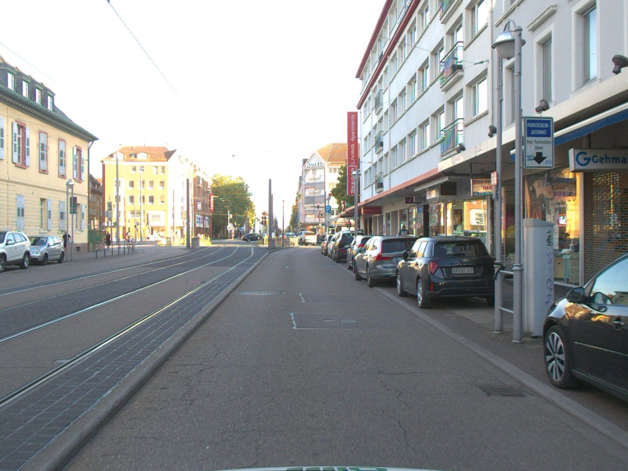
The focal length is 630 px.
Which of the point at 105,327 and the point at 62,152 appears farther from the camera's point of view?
the point at 62,152

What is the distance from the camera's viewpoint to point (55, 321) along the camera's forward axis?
10.5m

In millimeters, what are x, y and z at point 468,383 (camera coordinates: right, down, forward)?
(1665, 1519, 6872)

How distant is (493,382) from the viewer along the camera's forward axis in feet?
22.8

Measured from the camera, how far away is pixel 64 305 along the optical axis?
12.6 m

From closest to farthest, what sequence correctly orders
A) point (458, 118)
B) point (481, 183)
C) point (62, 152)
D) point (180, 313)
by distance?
point (180, 313), point (481, 183), point (458, 118), point (62, 152)

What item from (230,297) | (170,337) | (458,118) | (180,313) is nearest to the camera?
(170,337)

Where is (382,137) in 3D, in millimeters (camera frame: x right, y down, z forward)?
(5162, -6961, 47515)

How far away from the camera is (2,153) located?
35.6 metres

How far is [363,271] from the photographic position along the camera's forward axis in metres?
20.4

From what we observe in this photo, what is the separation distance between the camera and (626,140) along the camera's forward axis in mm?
11510

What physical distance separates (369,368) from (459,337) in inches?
99.8

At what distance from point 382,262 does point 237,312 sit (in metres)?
6.85

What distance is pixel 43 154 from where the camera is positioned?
136 ft

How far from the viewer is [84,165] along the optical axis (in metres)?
50.0

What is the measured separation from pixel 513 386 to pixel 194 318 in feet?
19.3

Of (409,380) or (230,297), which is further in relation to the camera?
(230,297)

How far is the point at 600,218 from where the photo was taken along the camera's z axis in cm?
1384

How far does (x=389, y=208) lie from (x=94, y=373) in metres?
37.5

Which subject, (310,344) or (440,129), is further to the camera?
(440,129)

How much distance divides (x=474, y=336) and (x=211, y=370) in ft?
14.2

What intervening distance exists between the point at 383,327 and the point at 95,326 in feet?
15.3

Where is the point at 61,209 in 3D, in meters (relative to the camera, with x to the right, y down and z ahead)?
(-18.00, -1.75, 44.79)
